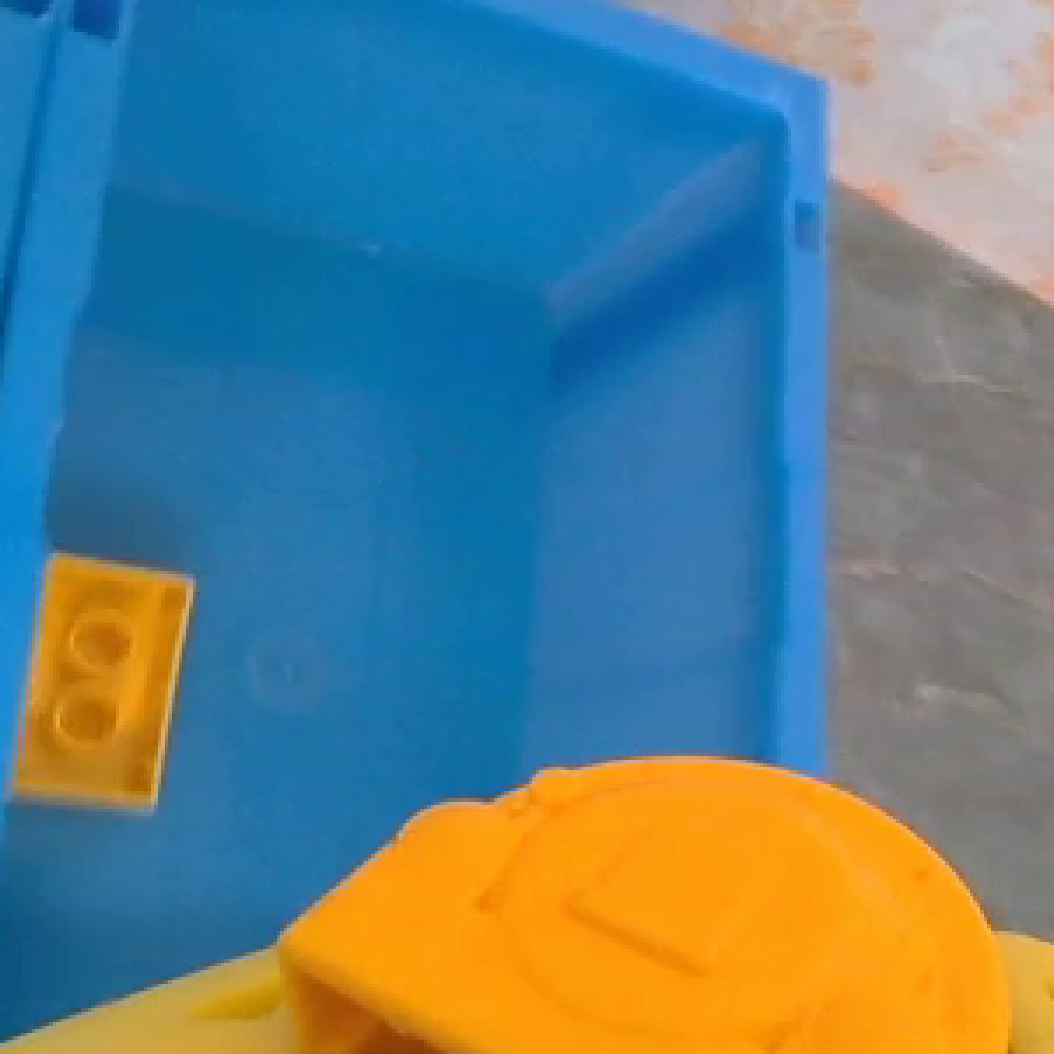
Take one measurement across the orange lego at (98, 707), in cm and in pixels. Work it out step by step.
Actual size ≈ 4.9 cm
Edges: (82, 803), (123, 565)
Size in pixels = √((123 − 82)² + (803 − 565)²) = 242 px
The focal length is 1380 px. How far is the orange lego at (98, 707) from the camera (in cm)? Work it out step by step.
Depth = focal length × actual size ÷ size in pixels = 1380 × 4.9 ÷ 242 = 27.9 cm
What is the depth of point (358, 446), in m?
0.34
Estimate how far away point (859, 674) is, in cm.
41.1
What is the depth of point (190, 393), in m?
0.33
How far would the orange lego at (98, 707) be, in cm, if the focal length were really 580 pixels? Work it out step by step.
Depth = focal length × actual size ÷ size in pixels = 580 × 4.9 ÷ 242 = 11.7 cm
